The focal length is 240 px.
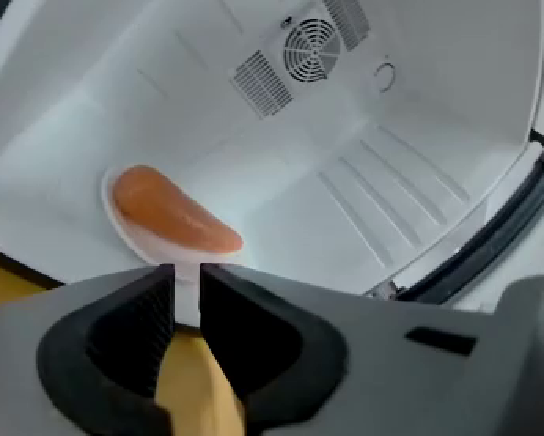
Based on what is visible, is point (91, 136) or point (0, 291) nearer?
point (0, 291)

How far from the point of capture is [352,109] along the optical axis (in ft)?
1.18

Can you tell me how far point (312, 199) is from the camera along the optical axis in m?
0.40

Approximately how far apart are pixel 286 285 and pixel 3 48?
0.426 ft

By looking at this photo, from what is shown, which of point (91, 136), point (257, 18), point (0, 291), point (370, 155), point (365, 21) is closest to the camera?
point (0, 291)

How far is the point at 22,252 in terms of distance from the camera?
0.10 metres

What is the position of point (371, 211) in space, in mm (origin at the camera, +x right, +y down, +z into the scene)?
(136, -5, 341)

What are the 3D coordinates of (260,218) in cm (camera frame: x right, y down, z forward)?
(-2.0, 0.0, 42.8)

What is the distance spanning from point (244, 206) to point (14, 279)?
1.153ft

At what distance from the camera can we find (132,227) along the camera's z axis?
18.0 cm

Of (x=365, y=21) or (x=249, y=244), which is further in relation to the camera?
(x=249, y=244)

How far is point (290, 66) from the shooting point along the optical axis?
270 mm

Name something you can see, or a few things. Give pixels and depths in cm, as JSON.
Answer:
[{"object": "white plate", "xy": [159, 251], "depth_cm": 20.2}, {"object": "fan vent", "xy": [312, 46], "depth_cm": 25.7}, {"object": "orange sausage", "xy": [172, 211], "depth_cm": 19.4}]

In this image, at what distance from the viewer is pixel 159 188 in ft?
0.59

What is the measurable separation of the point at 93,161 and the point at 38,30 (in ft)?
0.54

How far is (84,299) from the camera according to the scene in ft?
0.21

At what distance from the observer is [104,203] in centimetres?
16.2

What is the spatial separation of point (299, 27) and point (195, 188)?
0.27 metres
